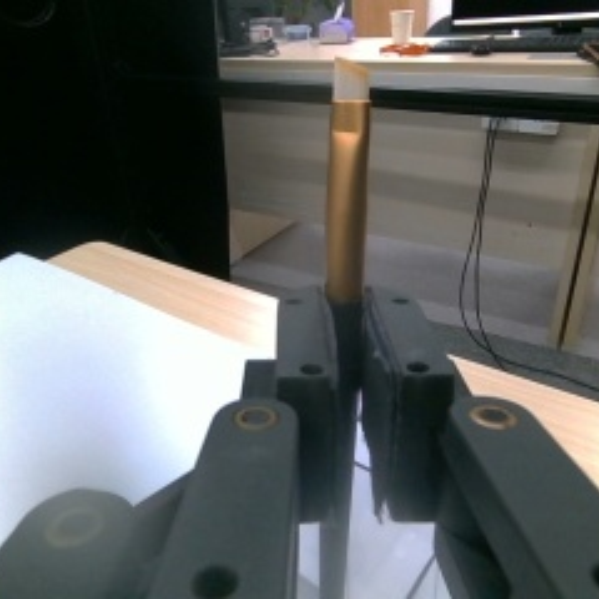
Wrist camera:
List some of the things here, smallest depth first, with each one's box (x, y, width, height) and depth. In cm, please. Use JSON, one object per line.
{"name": "white power outlet", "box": [482, 117, 77, 20], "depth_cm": 126.8}
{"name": "black cable", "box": [217, 40, 63, 17], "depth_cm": 186.5}

